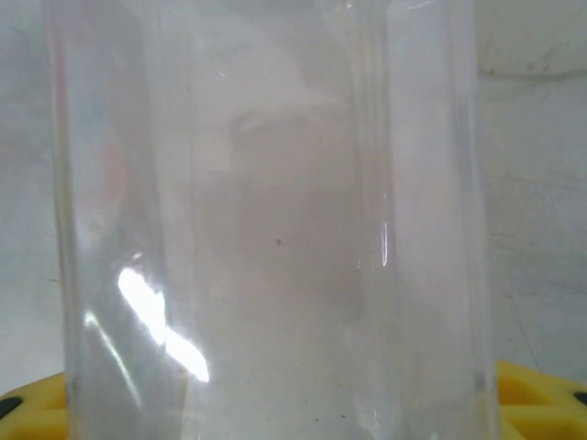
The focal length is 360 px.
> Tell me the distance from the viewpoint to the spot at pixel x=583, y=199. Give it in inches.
7 inches
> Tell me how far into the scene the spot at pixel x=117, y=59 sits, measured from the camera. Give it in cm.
27 centimetres
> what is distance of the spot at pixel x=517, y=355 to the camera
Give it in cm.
16 centimetres
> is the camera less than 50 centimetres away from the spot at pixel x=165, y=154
yes
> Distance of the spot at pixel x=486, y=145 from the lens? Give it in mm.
190 millimetres
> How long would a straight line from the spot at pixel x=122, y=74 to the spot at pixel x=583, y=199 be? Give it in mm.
298 millimetres
